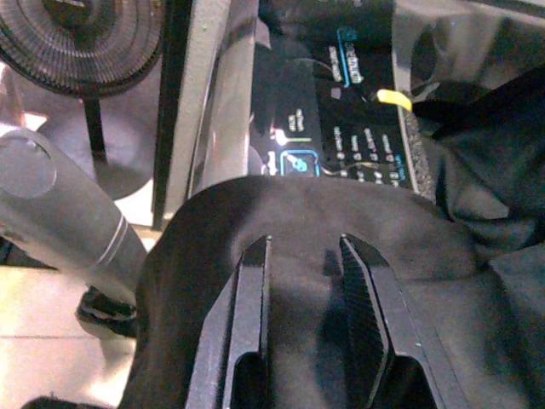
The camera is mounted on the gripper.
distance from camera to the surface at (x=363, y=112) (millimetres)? 207 millimeters
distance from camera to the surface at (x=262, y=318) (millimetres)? 75 millimeters
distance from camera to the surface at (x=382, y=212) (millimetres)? 150 millimeters
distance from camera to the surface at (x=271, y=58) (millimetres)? 212 millimeters
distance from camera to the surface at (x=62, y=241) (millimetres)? 341 millimeters
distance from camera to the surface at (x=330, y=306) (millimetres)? 104 millimeters
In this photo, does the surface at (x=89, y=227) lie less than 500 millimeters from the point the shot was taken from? yes
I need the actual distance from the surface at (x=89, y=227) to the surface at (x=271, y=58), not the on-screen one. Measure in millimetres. 266 millimeters
